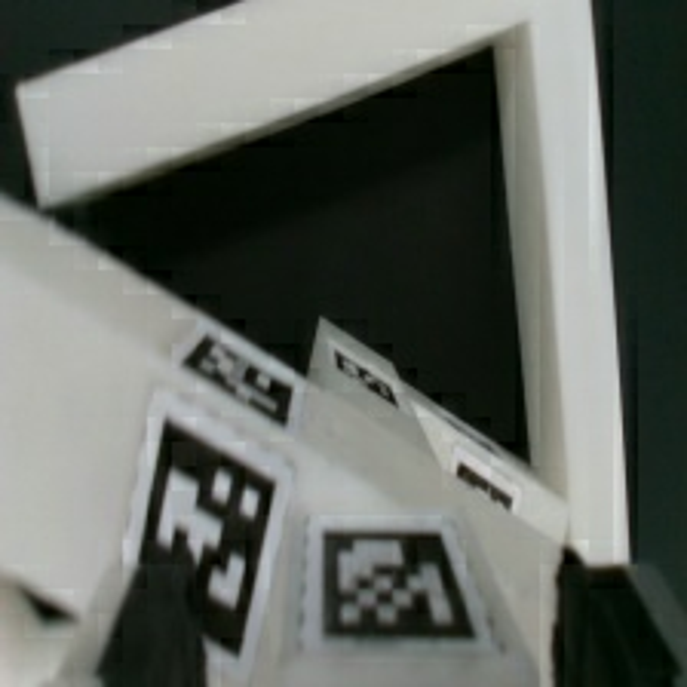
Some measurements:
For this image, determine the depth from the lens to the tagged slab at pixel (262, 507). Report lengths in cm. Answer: 8.5
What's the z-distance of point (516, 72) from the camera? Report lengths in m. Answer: 0.161
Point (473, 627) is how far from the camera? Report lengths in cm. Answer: 6.4
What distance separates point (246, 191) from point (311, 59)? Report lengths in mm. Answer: 43
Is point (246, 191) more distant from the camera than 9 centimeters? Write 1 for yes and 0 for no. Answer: 1
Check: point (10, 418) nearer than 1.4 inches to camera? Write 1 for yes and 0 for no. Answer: 0
